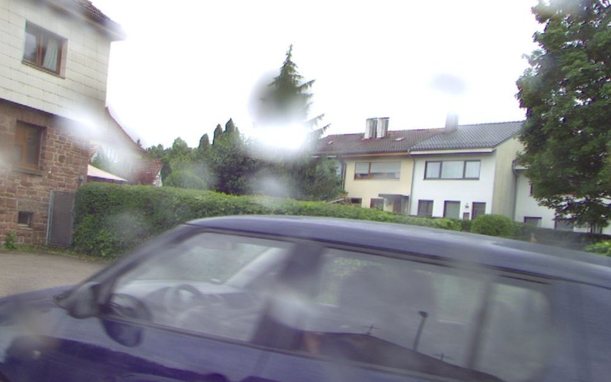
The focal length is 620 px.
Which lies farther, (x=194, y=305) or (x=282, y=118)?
(x=282, y=118)

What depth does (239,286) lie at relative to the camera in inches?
150

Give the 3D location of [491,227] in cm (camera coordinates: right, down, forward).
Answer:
(658, 130, 2311)

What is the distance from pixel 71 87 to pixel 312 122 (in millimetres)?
14831

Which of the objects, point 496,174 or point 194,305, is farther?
point 496,174

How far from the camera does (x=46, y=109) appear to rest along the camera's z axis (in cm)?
1687

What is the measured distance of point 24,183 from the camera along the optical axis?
16.5 metres

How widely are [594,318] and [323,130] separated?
2880 centimetres

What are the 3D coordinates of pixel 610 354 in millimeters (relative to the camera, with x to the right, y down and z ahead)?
(851, 446, 1826)

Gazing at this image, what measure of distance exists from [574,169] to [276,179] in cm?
1201

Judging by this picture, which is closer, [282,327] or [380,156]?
[282,327]

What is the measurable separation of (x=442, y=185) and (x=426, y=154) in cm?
254

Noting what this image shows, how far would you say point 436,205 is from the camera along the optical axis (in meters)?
44.2

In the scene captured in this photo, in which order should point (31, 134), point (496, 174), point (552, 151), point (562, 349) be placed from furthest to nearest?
point (496, 174)
point (552, 151)
point (31, 134)
point (562, 349)

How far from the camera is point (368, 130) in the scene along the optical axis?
5290 centimetres

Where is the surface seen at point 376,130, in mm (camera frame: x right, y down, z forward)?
(5710, -4705, 53027)

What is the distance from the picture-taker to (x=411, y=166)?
4587 cm

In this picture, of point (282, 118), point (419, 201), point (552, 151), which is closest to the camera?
point (552, 151)

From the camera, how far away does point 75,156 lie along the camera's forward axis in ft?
59.8

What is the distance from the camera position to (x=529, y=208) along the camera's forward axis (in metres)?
43.7

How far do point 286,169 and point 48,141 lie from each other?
12813 mm

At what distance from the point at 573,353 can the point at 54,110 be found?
17.4 metres

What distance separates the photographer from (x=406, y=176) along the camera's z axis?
151 feet
